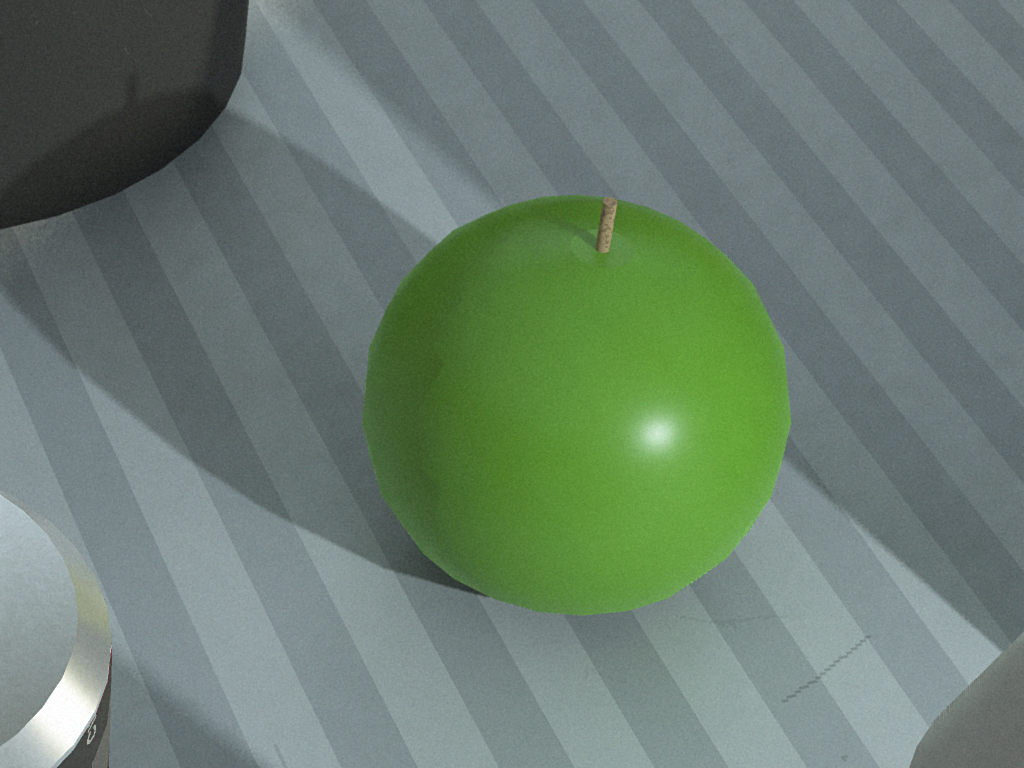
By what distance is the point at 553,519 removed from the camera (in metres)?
0.468

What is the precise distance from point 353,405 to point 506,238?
0.262 feet

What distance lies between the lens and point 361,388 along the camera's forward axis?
554 millimetres

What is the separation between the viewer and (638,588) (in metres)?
0.483

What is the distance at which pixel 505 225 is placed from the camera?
1.599 ft

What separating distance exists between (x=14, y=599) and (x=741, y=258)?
11.84 inches

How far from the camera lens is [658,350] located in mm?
468

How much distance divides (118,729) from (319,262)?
0.460ft

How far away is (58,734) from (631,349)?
174mm

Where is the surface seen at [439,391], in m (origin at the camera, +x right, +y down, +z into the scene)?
(-0.012, 0.001, 0.472)

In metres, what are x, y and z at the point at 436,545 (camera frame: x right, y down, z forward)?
(-0.013, 0.028, 0.486)

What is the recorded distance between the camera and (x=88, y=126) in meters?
0.577

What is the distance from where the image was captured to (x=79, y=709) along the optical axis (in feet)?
1.047

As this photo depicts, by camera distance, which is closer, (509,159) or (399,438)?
(399,438)

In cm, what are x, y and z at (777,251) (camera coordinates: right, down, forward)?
(5.8, -2.9, 60.6)

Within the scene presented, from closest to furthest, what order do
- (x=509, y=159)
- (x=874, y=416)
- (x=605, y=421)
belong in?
(x=605, y=421) < (x=874, y=416) < (x=509, y=159)

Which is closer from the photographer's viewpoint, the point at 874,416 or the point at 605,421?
the point at 605,421

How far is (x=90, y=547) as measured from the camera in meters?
0.511

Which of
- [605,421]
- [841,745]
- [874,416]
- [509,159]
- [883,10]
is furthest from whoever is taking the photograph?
[883,10]

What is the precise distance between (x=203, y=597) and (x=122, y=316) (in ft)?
0.272

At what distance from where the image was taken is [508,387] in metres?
0.466

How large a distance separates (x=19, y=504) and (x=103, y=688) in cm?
3.1

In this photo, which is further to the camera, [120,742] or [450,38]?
[450,38]
